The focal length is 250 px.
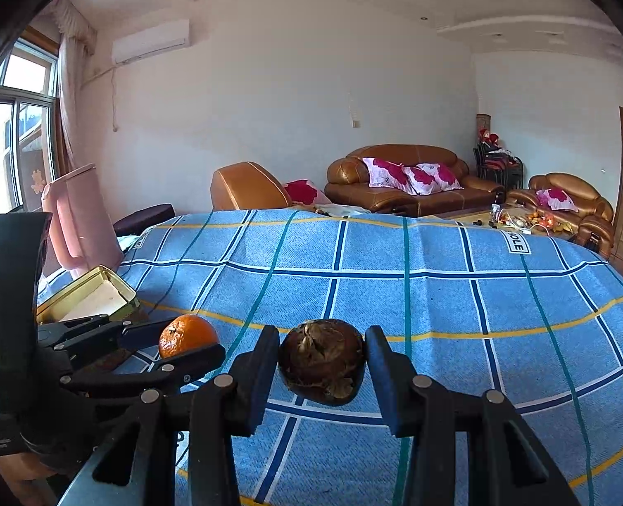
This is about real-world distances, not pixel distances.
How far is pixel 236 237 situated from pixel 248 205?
894mm

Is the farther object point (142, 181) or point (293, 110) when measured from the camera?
point (293, 110)

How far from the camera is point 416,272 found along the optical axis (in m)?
0.258

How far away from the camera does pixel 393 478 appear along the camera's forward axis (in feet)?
0.325

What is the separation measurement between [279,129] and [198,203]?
42.83 inches

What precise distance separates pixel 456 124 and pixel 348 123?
6.229 ft

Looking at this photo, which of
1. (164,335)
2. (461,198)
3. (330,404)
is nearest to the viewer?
(330,404)

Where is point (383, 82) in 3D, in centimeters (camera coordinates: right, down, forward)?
(83.0, -206.0, 245.4)

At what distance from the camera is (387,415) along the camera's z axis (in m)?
0.068

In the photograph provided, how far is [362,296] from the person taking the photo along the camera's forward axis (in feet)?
0.841

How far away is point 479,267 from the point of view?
0.242 meters

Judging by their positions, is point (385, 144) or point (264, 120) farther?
point (385, 144)

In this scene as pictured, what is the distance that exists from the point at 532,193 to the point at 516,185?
68.8cm

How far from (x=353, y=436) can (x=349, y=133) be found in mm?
2887

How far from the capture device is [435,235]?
28.2cm

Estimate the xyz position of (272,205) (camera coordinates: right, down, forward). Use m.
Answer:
(-0.192, -0.234, 1.215)

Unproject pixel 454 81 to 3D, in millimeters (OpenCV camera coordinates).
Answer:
(2100, -2631, 2720)

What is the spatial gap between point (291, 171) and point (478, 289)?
8.267 feet

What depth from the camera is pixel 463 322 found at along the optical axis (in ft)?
0.665

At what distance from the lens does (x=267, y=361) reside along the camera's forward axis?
0.090 metres

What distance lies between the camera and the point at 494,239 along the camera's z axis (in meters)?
0.256

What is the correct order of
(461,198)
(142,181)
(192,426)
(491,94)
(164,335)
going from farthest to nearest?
(491,94) > (461,198) > (142,181) > (164,335) > (192,426)
